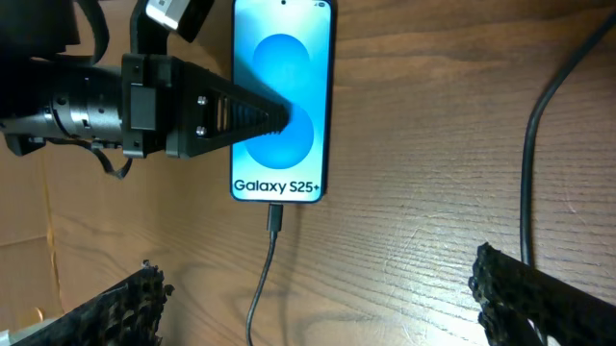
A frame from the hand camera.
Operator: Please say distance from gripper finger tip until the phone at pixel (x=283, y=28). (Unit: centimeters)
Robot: 21.3 cm
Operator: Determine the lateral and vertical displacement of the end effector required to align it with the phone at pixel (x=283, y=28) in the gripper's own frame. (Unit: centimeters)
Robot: left by 1.8 cm, up by 7.2 cm
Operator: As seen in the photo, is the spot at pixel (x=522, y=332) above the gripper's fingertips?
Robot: no
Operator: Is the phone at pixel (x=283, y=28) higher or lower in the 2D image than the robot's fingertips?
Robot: higher
